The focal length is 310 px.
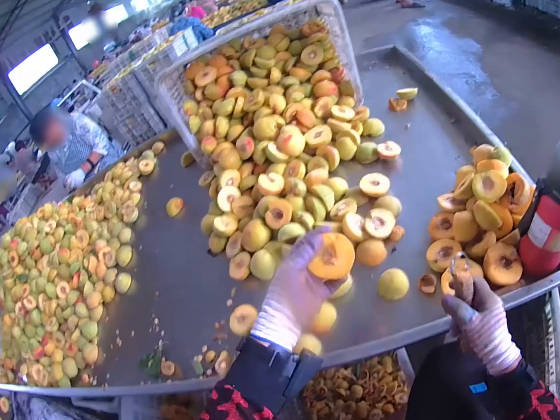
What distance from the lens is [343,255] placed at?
1.295ft

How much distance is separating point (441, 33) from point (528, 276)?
90.57 inches

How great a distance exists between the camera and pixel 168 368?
59.0cm

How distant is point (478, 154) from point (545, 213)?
0.915 feet

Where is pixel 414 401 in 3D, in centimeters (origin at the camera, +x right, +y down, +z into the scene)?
(24.3, 37.5, 47.0)

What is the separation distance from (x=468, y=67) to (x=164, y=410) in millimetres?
2313

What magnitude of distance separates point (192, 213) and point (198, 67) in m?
0.458

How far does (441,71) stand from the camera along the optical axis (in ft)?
5.090

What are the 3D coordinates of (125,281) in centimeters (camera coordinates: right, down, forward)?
(-47.9, 19.7, 82.9)

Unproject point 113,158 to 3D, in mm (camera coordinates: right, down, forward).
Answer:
(-1040, -325, 1671)

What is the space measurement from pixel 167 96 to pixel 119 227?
52.2 cm

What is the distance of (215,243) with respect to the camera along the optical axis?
29.57 inches

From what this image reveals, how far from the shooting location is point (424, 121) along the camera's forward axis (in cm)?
75.9

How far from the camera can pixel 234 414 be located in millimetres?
282

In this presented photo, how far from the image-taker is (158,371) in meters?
0.592

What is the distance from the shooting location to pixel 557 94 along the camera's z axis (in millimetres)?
1211

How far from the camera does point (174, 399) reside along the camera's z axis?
83.3cm
